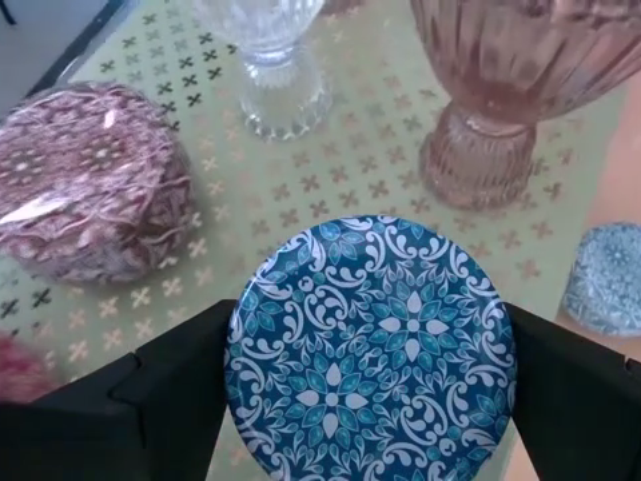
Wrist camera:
Question: Would the NumPy slice img[:, :img.shape[1] // 2] include the pink patterned holder @ (76, 194)?
[a] no
[b] yes
Answer: [b]

Question: If the pink patterned holder @ (76, 194) were pushed to the left in the image, would it end up nearer the photo's centre?
[a] no
[b] yes
Answer: [a]

